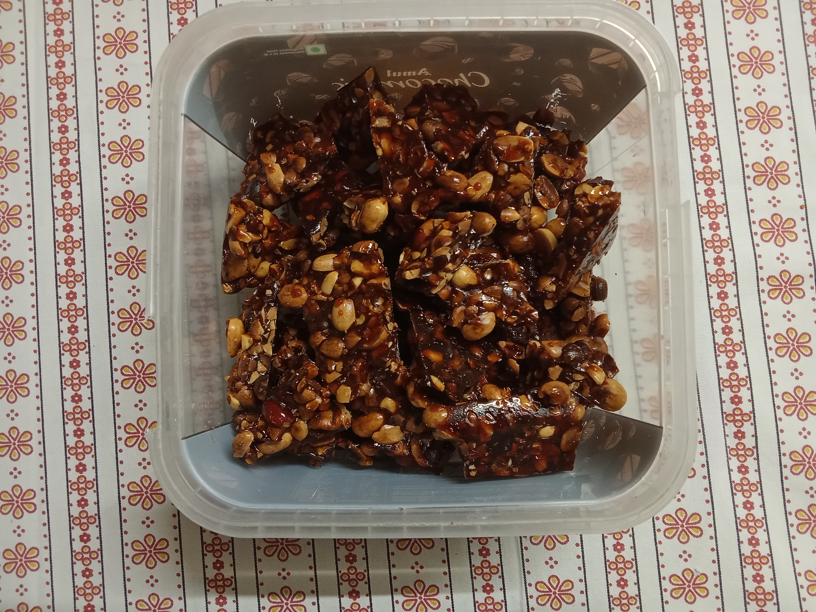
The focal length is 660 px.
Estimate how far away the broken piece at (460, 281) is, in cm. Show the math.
Edge pixels: (432, 218), (477, 339)
Real size ~ 4.1 cm
Size in the image = sqrt((477 - 432)**2 + (339 - 218)**2) = 129 px
Distance from the camera = focal length * real size / size in the image = 660 * 4.1 / 129 = 21.0 cm
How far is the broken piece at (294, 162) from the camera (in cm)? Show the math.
Edge pixels: (310, 123), (262, 207)
Real size ~ 3.2 cm
Size in the image = sqrt((310 - 262)**2 + (207 - 123)**2) = 97 px
Distance from the camera = focal length * real size / size in the image = 660 * 3.2 / 97 = 21.8 cm
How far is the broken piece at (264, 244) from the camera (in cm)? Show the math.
Edge pixels: (234, 196), (234, 293)
Real size ~ 3.2 cm
Size in the image = 293 - 196 = 97 px
Distance from the camera = focal length * real size / size in the image = 660 * 3.2 / 97 = 21.8 cm
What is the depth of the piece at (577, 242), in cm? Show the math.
Edge pixels: (611, 181), (546, 308)
Real size ~ 4.7 cm
Size in the image = sqrt((611 - 546)**2 + (308 - 181)**2) = 143 px
Distance from the camera = focal length * real size / size in the image = 660 * 4.7 / 143 = 21.7 cm
